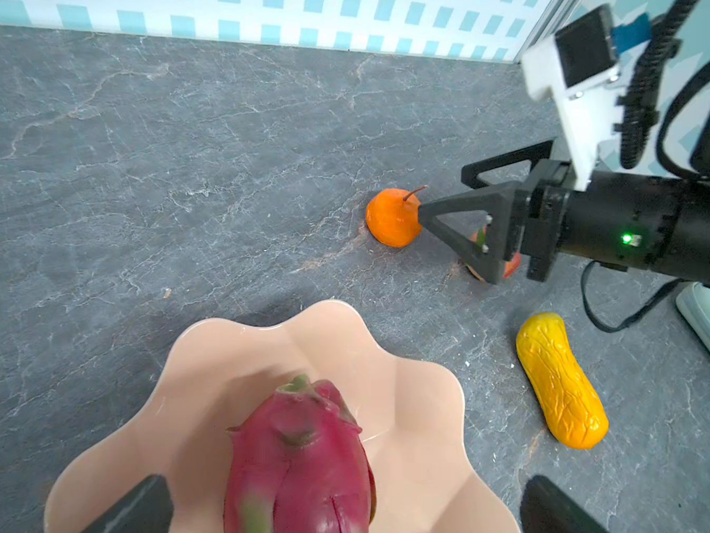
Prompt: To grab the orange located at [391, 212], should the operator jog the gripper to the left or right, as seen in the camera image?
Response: right

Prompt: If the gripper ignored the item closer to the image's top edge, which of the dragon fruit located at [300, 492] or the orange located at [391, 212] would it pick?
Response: the dragon fruit

